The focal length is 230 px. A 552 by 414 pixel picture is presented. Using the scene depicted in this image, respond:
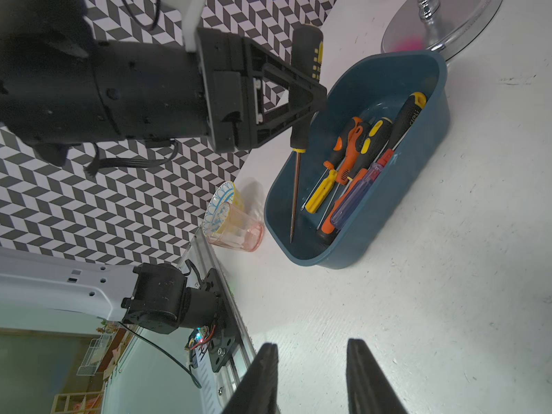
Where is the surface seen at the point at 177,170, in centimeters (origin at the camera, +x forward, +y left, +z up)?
(58.6, 23.5, 8.0)

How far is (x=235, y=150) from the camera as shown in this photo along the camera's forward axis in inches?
6.87

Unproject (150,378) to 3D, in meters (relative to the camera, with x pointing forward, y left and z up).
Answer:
(0.508, 0.267, -0.344)

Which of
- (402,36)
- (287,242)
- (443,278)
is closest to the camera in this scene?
(443,278)

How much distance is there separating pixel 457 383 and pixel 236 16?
66.5 cm

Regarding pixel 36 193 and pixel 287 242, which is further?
pixel 36 193

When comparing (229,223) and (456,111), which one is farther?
(229,223)

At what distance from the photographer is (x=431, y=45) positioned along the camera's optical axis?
0.273 metres

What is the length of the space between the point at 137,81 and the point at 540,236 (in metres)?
0.290

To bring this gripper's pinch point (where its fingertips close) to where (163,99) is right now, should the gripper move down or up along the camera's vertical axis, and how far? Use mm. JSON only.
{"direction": "up", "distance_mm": 117}

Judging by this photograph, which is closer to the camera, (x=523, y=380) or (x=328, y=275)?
(x=523, y=380)

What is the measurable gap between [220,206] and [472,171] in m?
0.387

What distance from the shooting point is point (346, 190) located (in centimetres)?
30.4

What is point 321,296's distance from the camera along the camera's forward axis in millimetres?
274

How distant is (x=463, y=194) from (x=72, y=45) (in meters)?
0.293

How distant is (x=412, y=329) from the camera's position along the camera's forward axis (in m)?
0.190

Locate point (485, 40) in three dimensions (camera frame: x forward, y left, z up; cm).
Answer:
(24.3, -23.3, 17.3)

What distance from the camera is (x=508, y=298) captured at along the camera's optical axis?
5.99 inches

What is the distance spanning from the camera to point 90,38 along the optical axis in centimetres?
13.7

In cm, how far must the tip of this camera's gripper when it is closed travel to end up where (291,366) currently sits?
21.3

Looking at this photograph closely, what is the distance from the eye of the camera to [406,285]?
0.681 ft

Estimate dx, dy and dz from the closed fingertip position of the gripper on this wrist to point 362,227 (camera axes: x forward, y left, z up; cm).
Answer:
(13.1, -7.4, 3.5)

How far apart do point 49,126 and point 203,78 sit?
0.297 feet

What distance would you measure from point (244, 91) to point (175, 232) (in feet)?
1.809

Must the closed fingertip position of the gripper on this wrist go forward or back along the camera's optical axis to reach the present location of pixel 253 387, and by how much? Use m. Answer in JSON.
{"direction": "back", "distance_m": 0.027}

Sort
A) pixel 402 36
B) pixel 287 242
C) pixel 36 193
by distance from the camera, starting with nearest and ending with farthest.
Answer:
pixel 287 242 → pixel 402 36 → pixel 36 193

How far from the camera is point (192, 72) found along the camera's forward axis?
155 mm
